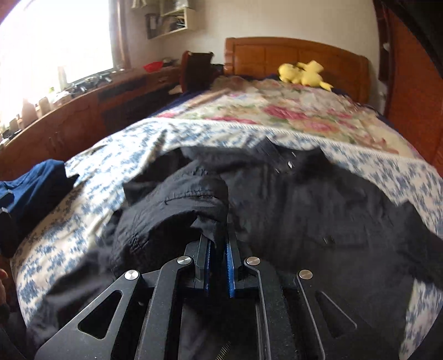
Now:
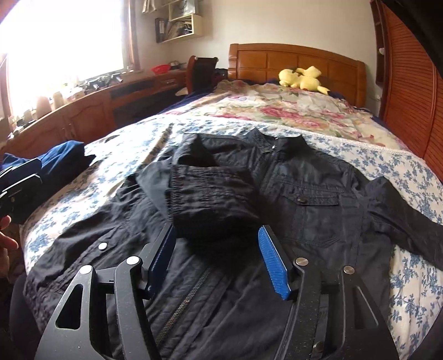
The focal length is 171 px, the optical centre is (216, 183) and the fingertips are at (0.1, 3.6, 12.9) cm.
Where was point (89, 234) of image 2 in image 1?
[77, 293]
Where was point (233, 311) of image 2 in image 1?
out of view
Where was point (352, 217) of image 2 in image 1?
[381, 260]
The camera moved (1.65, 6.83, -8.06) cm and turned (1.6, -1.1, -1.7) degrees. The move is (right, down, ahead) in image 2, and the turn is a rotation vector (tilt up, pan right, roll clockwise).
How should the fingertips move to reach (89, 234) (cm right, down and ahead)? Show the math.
In image 1: (77, 293)
Lens distortion: too large to triangulate
Estimated depth ≈ 21.8 cm
Right of the camera ≈ -21.5 cm
Down from the camera ≈ 8.6 cm
Offset = (right, down, depth) - fingertips = (-21.5, 8.6, 21.8) - (0.1, 3.6, 12.9) = (-21.6, 5.0, 8.9) cm
Would the fingertips close on that exact spot? no
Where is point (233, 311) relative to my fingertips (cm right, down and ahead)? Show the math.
In image 1: out of view, so can't triangulate
Estimated depth ≈ 14.0 cm
Right of the camera ≈ 1.8 cm
Down from the camera ≈ 13.3 cm
Offset = (right, down, depth) - fingertips = (1.8, 13.3, 14.0) - (0.1, 3.6, 12.9) = (1.7, 9.7, 1.1) cm
Would the fingertips close on that exact spot? no
